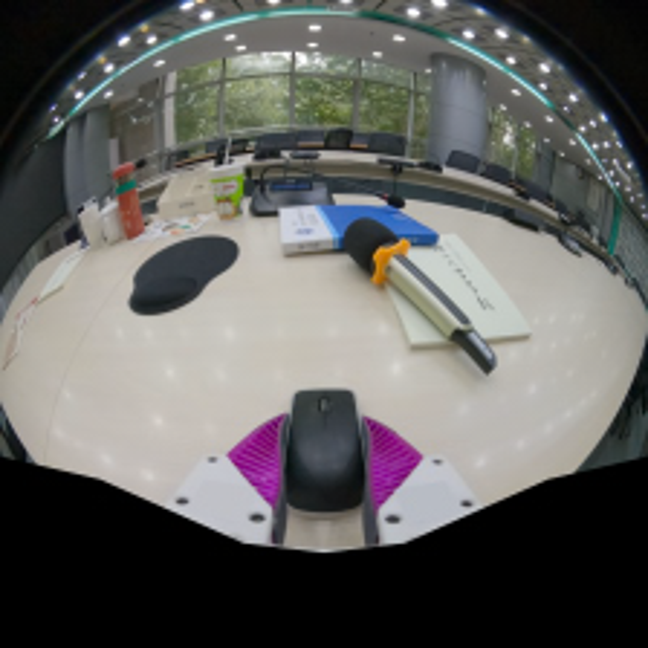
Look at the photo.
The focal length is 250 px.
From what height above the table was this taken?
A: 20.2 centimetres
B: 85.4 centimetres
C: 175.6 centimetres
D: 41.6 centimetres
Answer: A
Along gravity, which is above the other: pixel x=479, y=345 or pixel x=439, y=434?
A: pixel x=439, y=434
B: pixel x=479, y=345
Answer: B
